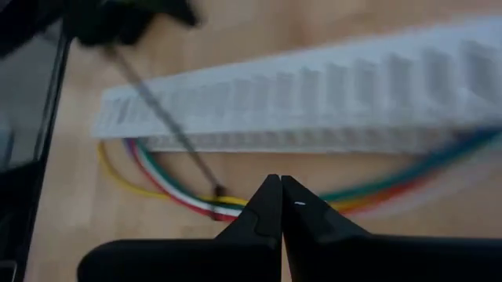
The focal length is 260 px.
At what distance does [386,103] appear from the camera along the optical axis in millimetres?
121

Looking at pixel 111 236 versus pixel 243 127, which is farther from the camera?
pixel 111 236

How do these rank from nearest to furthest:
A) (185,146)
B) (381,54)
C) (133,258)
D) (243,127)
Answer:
(133,258)
(381,54)
(243,127)
(185,146)

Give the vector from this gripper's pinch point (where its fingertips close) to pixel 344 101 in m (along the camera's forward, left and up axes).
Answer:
(0.022, -0.037, 0.040)

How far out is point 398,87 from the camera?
0.121 meters

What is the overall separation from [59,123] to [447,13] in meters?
0.448

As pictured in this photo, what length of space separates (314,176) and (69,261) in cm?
28.3

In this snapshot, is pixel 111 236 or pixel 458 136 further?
pixel 111 236

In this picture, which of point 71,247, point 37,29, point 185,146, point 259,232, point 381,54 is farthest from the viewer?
point 37,29

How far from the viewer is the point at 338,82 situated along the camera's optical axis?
13.6 centimetres

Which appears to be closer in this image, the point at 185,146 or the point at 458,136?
the point at 458,136

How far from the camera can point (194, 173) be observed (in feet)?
0.734

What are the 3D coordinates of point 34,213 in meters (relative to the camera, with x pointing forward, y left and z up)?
(0.329, 0.282, -0.093)

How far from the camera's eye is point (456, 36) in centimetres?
11.5

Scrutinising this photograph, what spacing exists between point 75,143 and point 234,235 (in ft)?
1.155

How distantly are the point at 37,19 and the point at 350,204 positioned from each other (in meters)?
0.615

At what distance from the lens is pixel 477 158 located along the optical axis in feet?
0.441

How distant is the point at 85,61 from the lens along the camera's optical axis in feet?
1.218

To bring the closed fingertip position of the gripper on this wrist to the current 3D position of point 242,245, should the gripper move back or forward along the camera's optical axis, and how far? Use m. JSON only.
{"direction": "back", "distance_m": 0.074}

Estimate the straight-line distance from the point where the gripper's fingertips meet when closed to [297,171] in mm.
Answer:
74

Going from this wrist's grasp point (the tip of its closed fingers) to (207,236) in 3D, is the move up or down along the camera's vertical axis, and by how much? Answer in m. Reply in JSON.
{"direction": "down", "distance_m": 0.056}

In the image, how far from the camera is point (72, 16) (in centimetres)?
35.2

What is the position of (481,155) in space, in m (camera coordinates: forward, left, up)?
(0.134, -0.122, -0.007)

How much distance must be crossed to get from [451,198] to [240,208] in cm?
13.0

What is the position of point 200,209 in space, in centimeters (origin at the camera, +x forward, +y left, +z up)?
(21.0, 4.3, -5.5)

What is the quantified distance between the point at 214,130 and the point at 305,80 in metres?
0.066

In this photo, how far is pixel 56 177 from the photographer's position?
0.328 meters
